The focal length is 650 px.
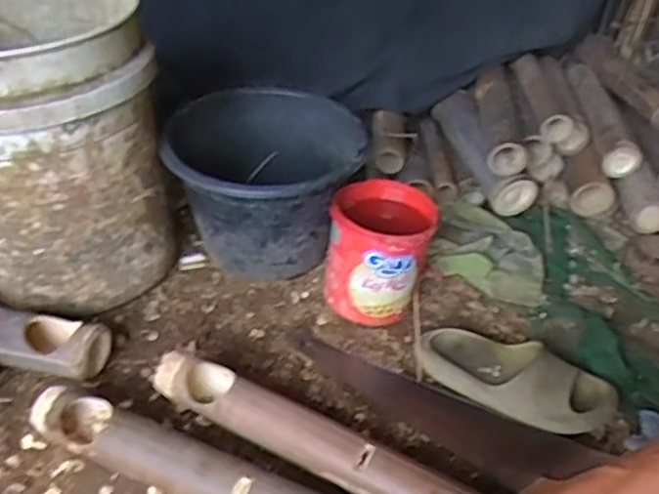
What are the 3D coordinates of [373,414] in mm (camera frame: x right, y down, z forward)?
(53, 203, 792)

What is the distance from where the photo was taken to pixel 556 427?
779 millimetres

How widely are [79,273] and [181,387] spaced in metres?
0.221

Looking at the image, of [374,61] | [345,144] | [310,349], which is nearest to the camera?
[310,349]

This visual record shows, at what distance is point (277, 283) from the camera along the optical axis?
949mm

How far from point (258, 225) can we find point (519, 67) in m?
0.624

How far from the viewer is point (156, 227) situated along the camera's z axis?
898 mm

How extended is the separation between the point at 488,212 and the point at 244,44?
2.038 ft

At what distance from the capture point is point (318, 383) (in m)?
0.826

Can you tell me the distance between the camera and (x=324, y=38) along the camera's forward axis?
1.258 metres

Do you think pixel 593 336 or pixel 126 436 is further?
pixel 593 336

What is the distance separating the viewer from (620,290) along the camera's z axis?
3.326ft

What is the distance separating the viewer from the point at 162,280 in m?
0.950

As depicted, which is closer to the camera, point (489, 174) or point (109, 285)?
point (109, 285)

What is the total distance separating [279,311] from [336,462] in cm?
28.3

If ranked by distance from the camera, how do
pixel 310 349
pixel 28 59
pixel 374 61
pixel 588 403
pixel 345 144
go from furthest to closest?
pixel 374 61
pixel 345 144
pixel 310 349
pixel 588 403
pixel 28 59

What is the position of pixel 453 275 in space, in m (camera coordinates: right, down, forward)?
(0.189, 0.044, 0.999)

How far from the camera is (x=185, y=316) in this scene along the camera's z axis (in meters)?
0.903

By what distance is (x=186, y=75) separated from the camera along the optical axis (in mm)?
1441

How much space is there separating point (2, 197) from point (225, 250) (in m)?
0.292

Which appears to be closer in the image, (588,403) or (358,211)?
(588,403)

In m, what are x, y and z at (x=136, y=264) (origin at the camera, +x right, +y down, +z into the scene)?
(-0.264, 0.023, 0.894)

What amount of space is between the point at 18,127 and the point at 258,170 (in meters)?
0.408
